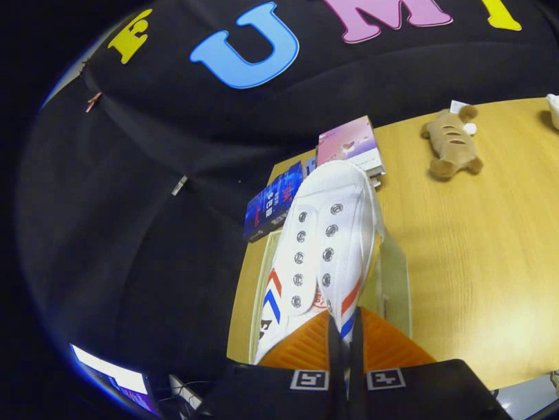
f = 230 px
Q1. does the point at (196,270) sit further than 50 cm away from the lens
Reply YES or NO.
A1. YES

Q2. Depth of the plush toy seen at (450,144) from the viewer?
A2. 35.3 cm

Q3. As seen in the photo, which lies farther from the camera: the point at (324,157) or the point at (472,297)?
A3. The point at (324,157)

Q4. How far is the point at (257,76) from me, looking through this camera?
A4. 61.1 cm

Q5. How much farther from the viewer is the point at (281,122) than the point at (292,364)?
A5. 68.6 cm

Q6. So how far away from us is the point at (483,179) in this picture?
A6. 31.7 cm

